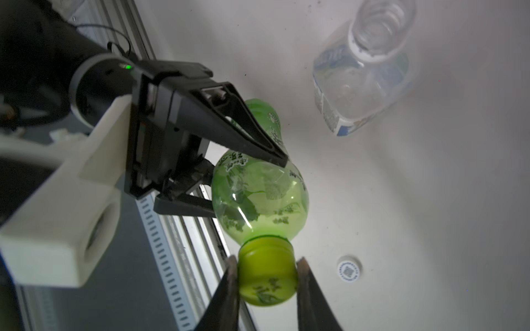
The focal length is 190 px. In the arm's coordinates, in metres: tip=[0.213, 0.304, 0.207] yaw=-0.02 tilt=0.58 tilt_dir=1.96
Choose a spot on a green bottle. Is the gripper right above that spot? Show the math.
Green bottle: pixel (260, 197)
Where the gripper would land: (268, 270)
Offset right in the picture ≈ -0.007 m
Offset up in the picture ≈ 0.034 m
Picture right, in the arm's axes = (cos(yaw), sin(yaw)) = (cos(-0.02), sin(-0.02)) = (1.000, -0.020)
Picture up, in the arm's axes = (-sin(yaw), cos(yaw)) = (0.020, 1.000)
Move = offset right × picture right + offset up × picture up = -0.007 × (1.000, -0.020) + 0.034 × (0.020, 1.000) = (-0.006, 0.034) m
Goal = tip + move = (0.213, 0.304) + (-0.006, 0.034) = (0.207, 0.338) m
Distance to move = √((-0.006)² + 0.034²) = 0.035 m
Lined up (within 0.02 m)? 0.035 ≥ 0.02, so no
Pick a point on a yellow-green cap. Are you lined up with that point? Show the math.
Yellow-green cap: pixel (267, 274)
Where the gripper would land: (268, 270)
Offset right in the picture ≈ 0.004 m
Offset up in the picture ≈ 0.006 m, ignoring height (the point only appears below the landing spot because of the viewpoint)
Picture right, in the arm's axes = (cos(yaw), sin(yaw)) = (cos(-0.02), sin(-0.02)) = (1.000, -0.020)
Picture up, in the arm's axes = (-sin(yaw), cos(yaw)) = (0.020, 1.000)
Move = offset right × picture right + offset up × picture up = 0.004 × (1.000, -0.020) + 0.006 × (0.020, 1.000) = (0.004, 0.006) m
Goal = tip + move = (0.213, 0.304) + (0.004, 0.006) = (0.217, 0.310) m
Distance to move = √(0.004² + 0.006²) = 0.007 m
Lined up (within 0.02 m)? 0.007 < 0.02, so yes
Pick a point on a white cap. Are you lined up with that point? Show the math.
White cap: pixel (348, 269)
Where the gripper would land: (268, 270)
Offset right in the picture ≈ 0.069 m
Offset up in the picture ≈ -0.080 m
Picture right, in the arm's axes = (cos(yaw), sin(yaw)) = (cos(-0.02), sin(-0.02)) = (1.000, -0.020)
Picture up, in the arm's axes = (-sin(yaw), cos(yaw)) = (0.020, 1.000)
Move = offset right × picture right + offset up × picture up = 0.069 × (1.000, -0.020) + (-0.080) × (0.020, 1.000) = (0.067, -0.081) m
Goal = tip + move = (0.213, 0.304) + (0.067, -0.081) = (0.280, 0.223) m
Distance to move = √(0.067² + (-0.081)²) = 0.105 m
Lined up (within 0.02 m)? 0.105 ≥ 0.02, so no
